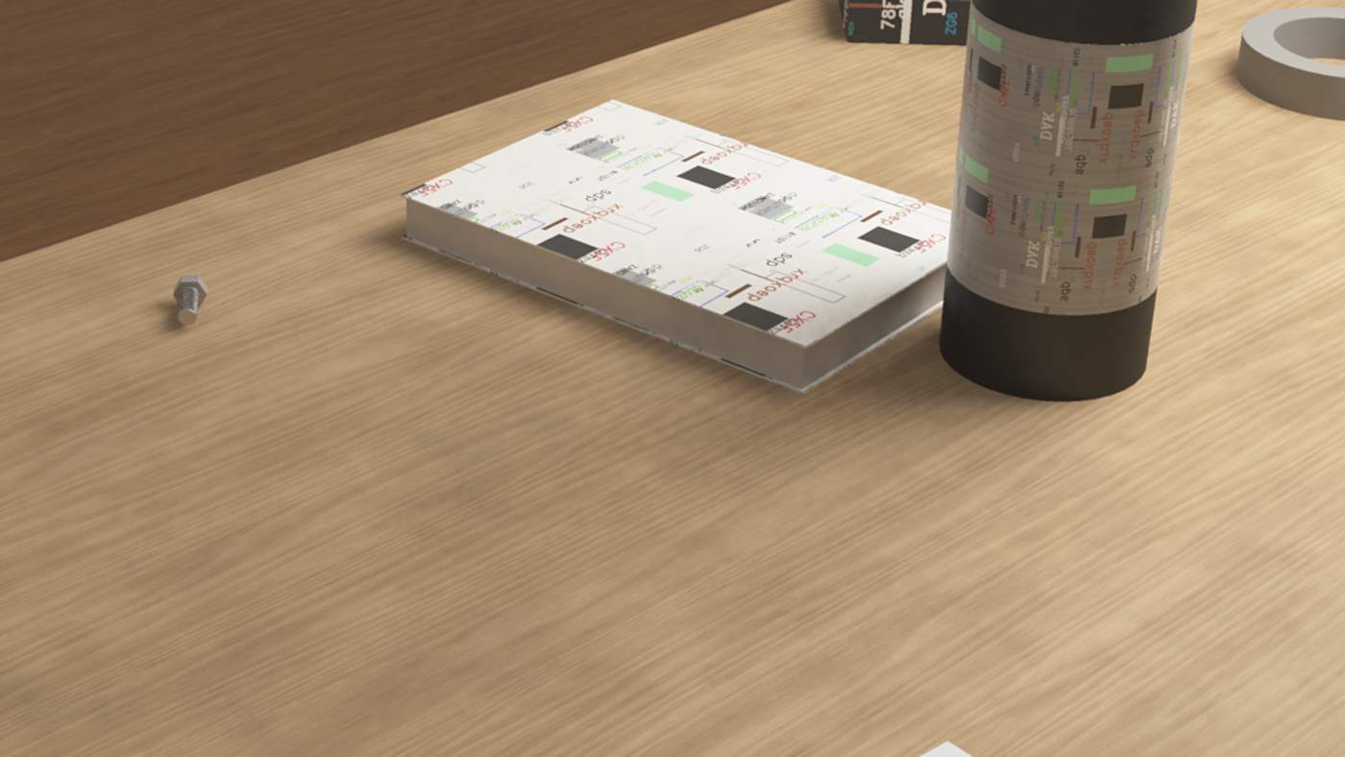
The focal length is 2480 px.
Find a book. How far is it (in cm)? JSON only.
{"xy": [695, 240], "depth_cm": 109.0}
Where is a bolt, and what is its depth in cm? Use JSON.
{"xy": [189, 297], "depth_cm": 105.3}
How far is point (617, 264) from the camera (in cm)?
106.6
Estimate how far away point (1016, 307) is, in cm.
100.2
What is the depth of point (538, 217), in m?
1.11
